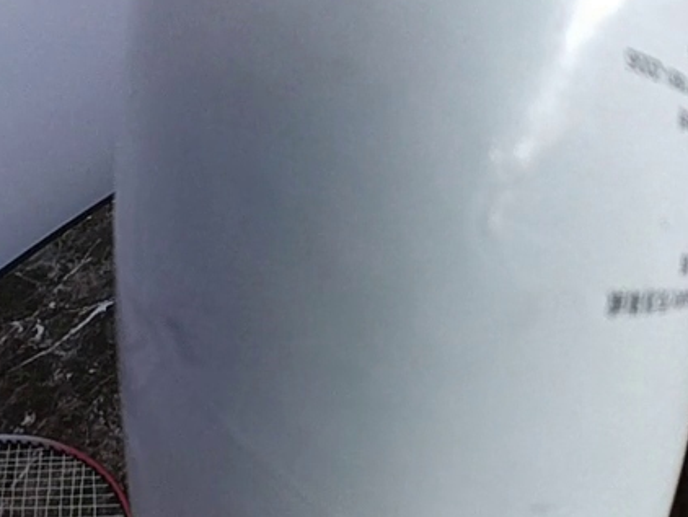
more distant: the spot at pixel (70, 336) or the spot at pixel (18, 240): The spot at pixel (18, 240).
less depth (the spot at pixel (80, 126) vs the spot at pixel (101, 309)): The spot at pixel (101, 309).
depth at the spot at pixel (79, 186): 65.6 centimetres.
camera depth of the spot at pixel (66, 144): 60.8 centimetres.
